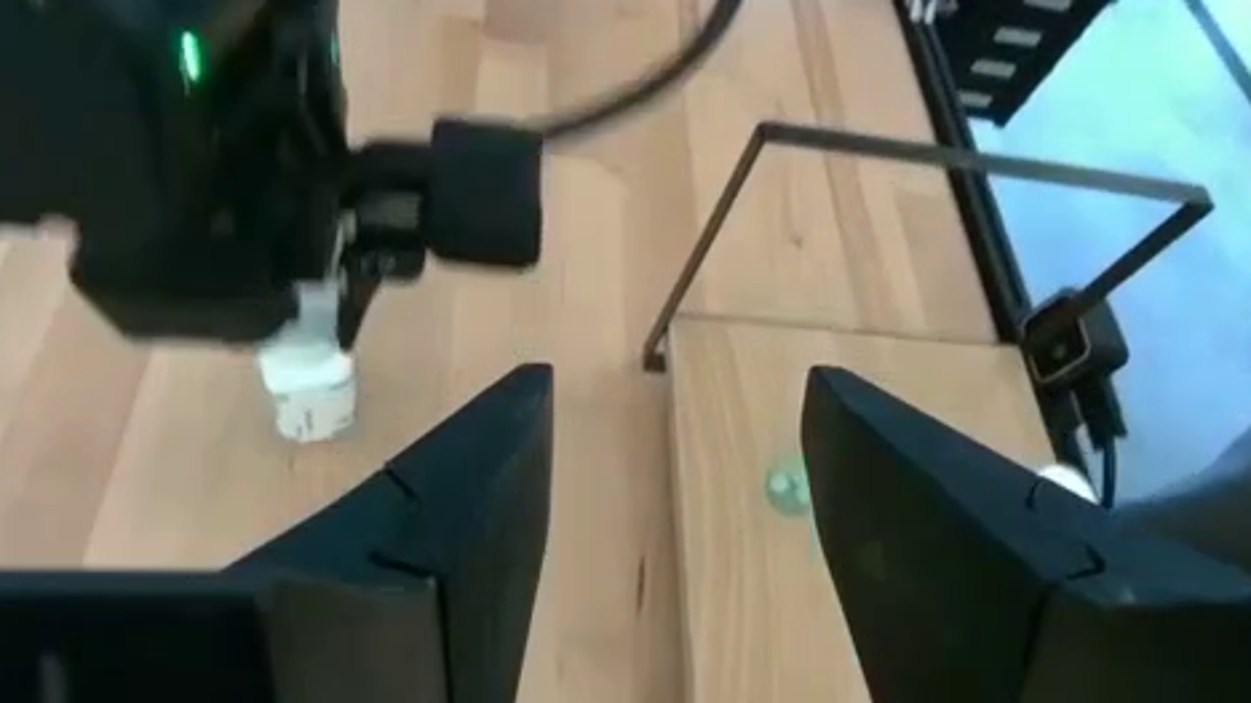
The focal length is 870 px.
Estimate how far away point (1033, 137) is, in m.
2.009
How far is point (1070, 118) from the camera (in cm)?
208.9
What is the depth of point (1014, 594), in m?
0.061
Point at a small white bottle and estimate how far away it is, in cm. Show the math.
Pixel: (303, 359)
Endpoints: (262, 372), (346, 355)
Span in the image = √((346 - 262)² + (372 - 355)²) = 86 px
Actual span ≈ 3.5 cm
Distance = focal length · actual span / span in the image = 870 · 3.5 / 86 = 35.4 cm
